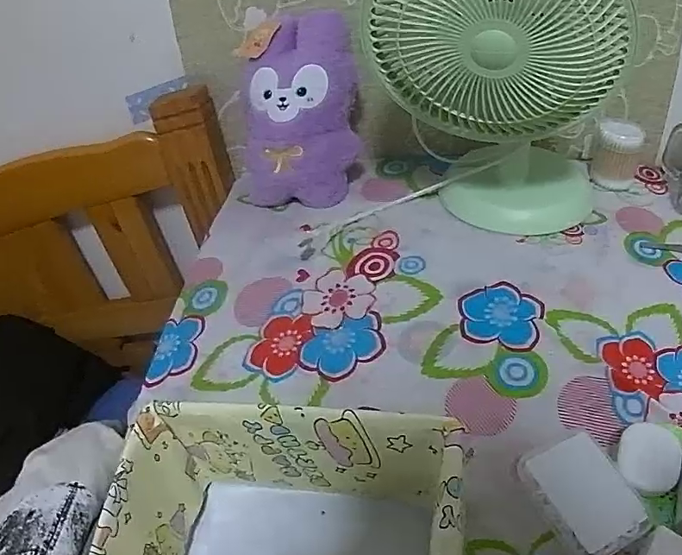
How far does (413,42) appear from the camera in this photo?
400 millimetres

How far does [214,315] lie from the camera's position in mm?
514

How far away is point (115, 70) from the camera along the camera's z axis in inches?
25.04

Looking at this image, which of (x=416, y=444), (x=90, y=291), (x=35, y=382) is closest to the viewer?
(x=416, y=444)

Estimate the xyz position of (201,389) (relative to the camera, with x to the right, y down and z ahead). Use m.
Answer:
(-0.125, 0.090, 0.447)

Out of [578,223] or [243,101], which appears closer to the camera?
[578,223]

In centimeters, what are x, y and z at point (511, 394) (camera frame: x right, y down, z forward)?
(13.0, 8.8, 38.1)

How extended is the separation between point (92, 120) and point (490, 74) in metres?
0.560

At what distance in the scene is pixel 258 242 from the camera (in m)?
0.590

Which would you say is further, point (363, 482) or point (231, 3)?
point (231, 3)

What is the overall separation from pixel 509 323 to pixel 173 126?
1.539 ft

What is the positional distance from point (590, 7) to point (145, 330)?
81.1 centimetres

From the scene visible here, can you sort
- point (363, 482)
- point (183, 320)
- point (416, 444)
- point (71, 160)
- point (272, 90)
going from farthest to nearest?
point (71, 160) → point (272, 90) → point (183, 320) → point (363, 482) → point (416, 444)

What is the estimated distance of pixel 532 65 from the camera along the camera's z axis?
1.214ft

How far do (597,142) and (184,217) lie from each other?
1.866 ft

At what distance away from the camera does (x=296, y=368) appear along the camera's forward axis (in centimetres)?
44.5

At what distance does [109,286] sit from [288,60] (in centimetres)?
52.0

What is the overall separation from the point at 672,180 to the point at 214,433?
0.565 metres

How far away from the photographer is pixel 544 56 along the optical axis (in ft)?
1.194

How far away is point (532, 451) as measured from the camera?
0.312 meters

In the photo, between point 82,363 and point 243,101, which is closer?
point 243,101

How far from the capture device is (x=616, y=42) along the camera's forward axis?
353mm

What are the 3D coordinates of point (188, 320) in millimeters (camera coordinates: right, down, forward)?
(-154, 36, 518)
